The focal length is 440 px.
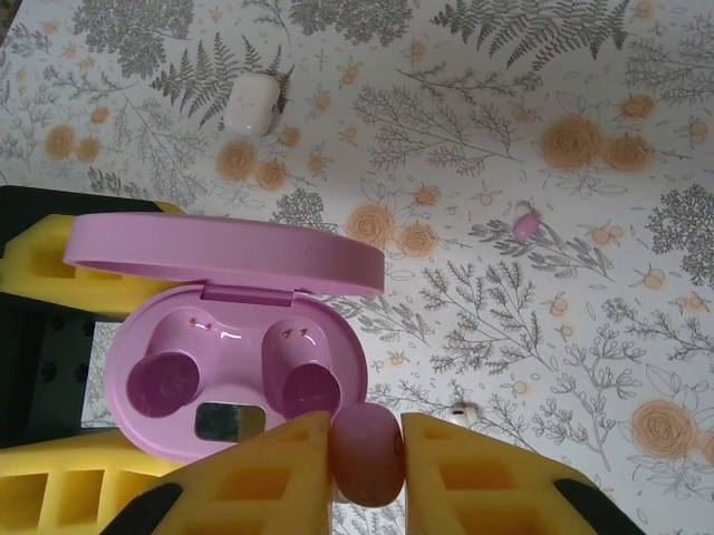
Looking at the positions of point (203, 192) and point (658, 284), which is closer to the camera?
point (658, 284)

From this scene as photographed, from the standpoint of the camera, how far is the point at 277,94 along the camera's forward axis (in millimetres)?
398

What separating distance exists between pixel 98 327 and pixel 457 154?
1.224 ft

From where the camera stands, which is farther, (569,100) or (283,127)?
(283,127)

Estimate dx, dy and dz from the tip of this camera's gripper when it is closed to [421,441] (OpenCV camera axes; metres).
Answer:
(0.009, -0.005, -0.017)

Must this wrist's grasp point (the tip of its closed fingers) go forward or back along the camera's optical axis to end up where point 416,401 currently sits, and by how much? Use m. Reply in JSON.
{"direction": "forward", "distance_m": 0.250}

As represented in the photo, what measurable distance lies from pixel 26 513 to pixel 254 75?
1.253 feet

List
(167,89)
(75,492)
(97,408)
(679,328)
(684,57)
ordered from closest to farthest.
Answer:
1. (75,492)
2. (679,328)
3. (684,57)
4. (97,408)
5. (167,89)

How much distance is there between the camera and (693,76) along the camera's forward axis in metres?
0.328

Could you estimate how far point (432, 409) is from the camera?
0.340 m

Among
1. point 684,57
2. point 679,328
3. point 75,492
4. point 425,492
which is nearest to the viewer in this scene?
point 425,492

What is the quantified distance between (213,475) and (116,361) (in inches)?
1.79

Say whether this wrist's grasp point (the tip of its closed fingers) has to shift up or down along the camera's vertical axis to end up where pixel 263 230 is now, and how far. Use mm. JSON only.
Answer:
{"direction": "up", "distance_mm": 41}

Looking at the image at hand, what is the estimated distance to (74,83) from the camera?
1.551ft

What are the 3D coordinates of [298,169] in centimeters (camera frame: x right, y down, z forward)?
(-5.6, -8.8, 39.5)

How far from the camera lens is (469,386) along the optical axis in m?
0.336

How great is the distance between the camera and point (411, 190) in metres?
0.368

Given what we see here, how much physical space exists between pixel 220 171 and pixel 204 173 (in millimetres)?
17

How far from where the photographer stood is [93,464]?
3.69 inches

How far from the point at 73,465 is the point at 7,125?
1.830 feet

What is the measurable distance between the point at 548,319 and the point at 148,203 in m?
0.299

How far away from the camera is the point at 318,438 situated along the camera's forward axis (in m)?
0.078

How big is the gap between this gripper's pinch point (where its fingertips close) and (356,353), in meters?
0.018

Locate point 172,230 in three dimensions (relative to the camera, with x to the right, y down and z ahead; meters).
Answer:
(-0.029, -0.006, 0.067)

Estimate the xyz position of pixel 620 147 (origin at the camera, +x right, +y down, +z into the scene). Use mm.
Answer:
(201, -92, 333)

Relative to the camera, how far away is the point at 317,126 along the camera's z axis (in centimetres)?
39.6

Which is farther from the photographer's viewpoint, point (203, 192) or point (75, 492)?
point (203, 192)
